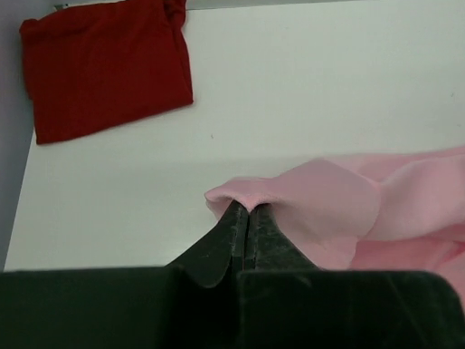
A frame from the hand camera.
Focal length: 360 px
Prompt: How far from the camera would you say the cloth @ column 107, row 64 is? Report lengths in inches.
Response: ~21.3 inches

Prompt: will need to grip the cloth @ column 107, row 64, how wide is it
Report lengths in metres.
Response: ~0.250 metres

